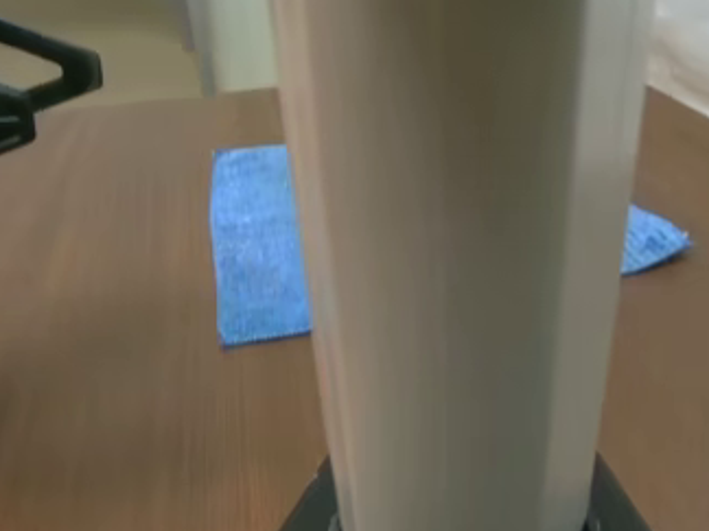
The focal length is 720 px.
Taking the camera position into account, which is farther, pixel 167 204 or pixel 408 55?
pixel 167 204

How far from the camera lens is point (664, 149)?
621mm

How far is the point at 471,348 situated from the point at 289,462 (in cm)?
29.8

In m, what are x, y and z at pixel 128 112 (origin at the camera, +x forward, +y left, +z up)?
(0.816, 0.242, 0.167)

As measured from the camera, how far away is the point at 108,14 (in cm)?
134.4

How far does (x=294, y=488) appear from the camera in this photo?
324 millimetres

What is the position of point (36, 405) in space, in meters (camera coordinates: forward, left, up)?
(0.394, 0.160, -0.071)

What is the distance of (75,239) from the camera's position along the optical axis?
55.8 centimetres

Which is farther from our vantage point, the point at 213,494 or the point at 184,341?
the point at 184,341

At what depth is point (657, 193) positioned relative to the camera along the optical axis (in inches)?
21.54

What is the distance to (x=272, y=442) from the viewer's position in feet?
1.15

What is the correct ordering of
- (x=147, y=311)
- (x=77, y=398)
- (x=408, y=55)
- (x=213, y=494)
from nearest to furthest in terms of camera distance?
1. (x=408, y=55)
2. (x=213, y=494)
3. (x=77, y=398)
4. (x=147, y=311)

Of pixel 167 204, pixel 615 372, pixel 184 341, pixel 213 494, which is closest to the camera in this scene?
pixel 213 494

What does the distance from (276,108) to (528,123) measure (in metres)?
0.77

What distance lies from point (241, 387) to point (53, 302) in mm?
165

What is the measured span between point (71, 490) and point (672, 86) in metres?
0.69

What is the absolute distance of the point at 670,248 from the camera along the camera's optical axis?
45.0cm

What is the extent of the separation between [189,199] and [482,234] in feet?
1.87

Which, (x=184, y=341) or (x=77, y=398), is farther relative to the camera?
(x=184, y=341)

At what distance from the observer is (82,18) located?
1338mm

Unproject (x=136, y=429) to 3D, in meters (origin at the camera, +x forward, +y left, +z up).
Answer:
(0.368, 0.103, -0.079)

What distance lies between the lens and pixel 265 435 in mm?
355

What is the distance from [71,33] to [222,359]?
1.13 m
